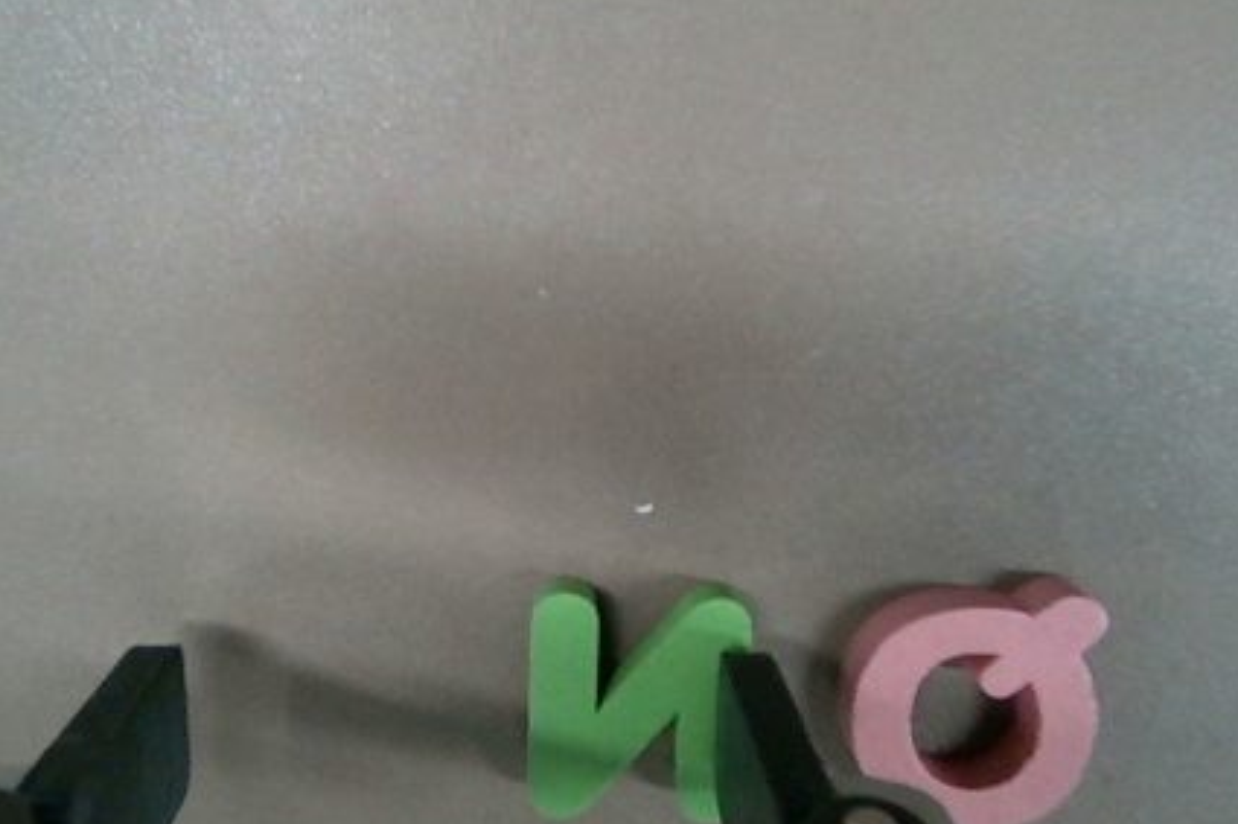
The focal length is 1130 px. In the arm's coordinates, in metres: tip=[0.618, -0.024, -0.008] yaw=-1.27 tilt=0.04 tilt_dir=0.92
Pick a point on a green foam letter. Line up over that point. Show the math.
Green foam letter: pixel (627, 697)
Spot straight below the gripper: (448, 733)
Error right in the image ≈ 0.025 m
Error up in the image ≈ 0.009 m
Image right, in the arm's axes = (cos(yaw), sin(yaw)) = (cos(-1.27), sin(-1.27)) = (0.296, -0.955)
Image up, in the arm's axes = (-sin(yaw), cos(yaw)) = (0.955, 0.296)
Move = error right * image right + error up * image up = 0.025 * (0.296, -0.955) + 0.009 * (0.955, 0.296) = (0.016, -0.021) m
Target = tip + move = (0.618, -0.024) + (0.016, -0.021) = (0.634, -0.045) m
Distance to move = sqrt(0.016^2 + (-0.021)^2) = 0.026 m
Lined up before moving (within 0.02 m)? 0.026 >= 0.02, so no
